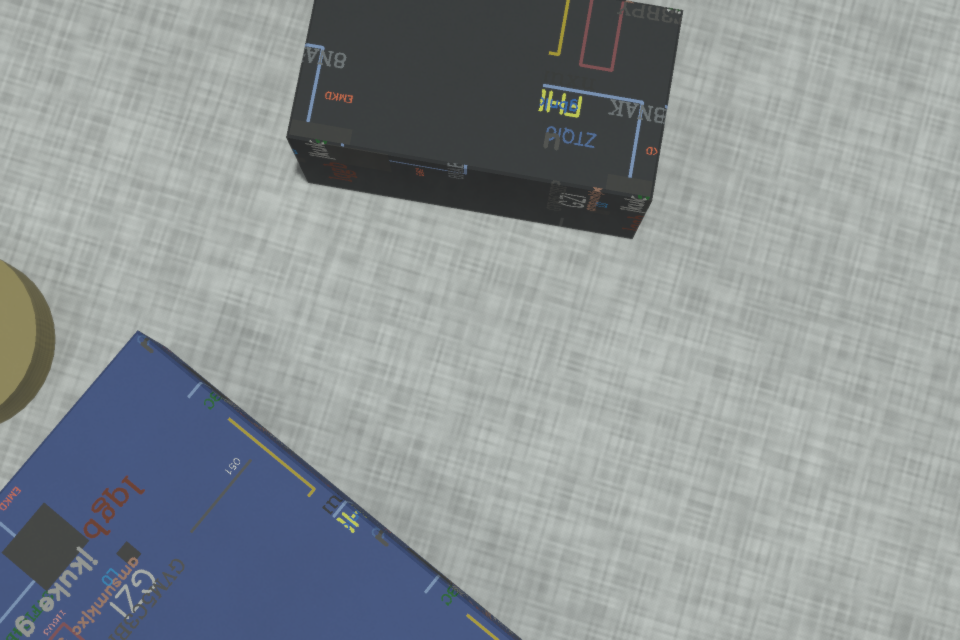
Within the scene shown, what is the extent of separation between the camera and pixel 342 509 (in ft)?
1.258

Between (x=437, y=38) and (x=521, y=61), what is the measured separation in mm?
24

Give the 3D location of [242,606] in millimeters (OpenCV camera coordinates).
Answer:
(-64, 77, 380)

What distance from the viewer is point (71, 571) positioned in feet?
1.250

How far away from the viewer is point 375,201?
17.16 inches

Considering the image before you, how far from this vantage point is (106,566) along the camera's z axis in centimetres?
38.1

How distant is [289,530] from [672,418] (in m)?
0.121

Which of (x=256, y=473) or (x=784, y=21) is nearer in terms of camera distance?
(x=256, y=473)

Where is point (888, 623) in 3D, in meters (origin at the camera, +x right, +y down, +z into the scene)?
(0.120, 0.089, 0.417)

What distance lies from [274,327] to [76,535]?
87mm

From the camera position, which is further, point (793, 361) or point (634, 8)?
point (793, 361)

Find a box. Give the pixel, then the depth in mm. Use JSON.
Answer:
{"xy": [490, 105], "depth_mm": 387}

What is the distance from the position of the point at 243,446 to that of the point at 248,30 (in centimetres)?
13.8

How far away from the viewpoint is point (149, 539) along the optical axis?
382mm

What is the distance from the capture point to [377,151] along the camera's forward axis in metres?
0.385

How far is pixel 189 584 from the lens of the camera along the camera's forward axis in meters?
0.381

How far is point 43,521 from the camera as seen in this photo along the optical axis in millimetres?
383

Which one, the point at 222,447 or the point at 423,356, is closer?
the point at 222,447
